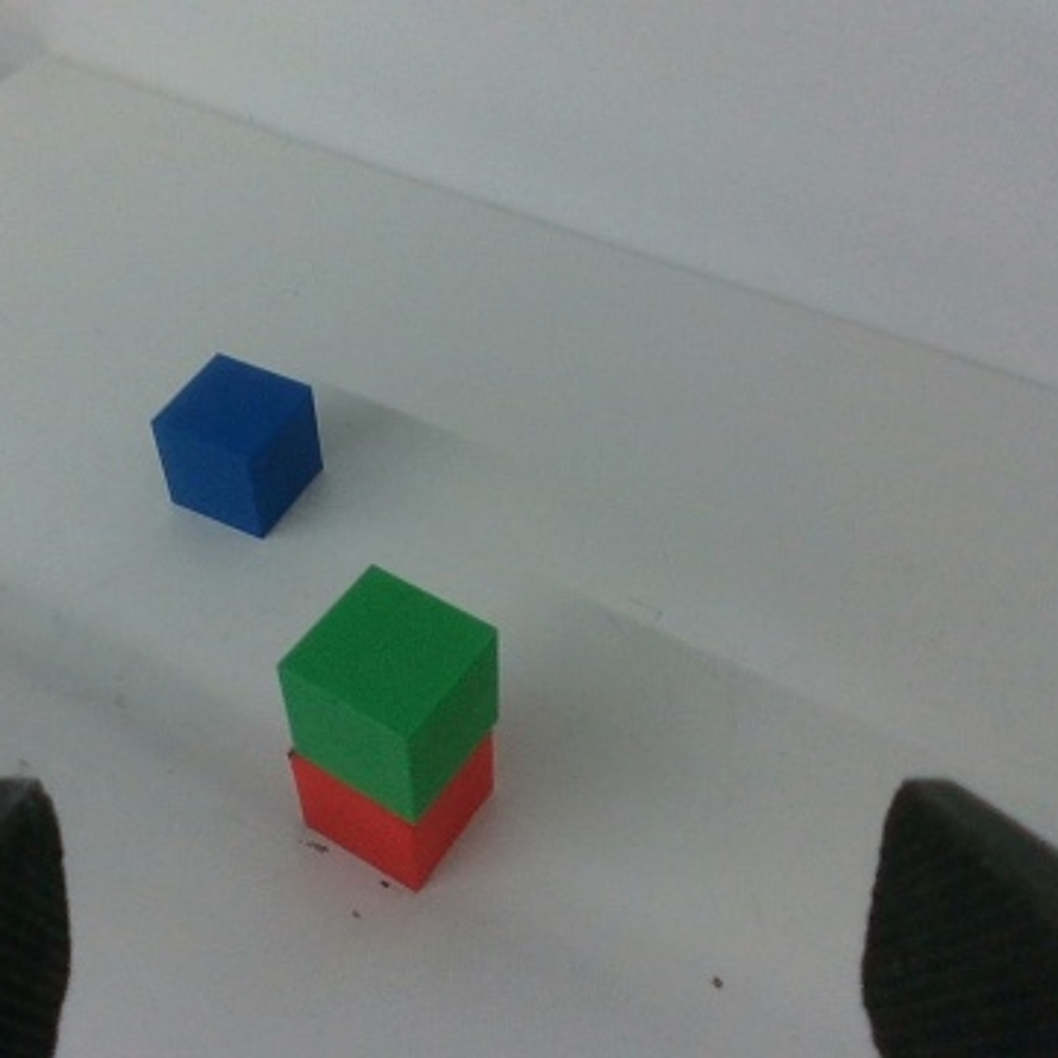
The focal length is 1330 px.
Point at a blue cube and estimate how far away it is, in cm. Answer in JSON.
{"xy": [233, 430], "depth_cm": 54.4}
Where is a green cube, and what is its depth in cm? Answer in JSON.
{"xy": [389, 671], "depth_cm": 40.4}
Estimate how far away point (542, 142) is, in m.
0.68
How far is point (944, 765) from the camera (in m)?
0.49
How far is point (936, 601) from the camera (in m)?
0.54
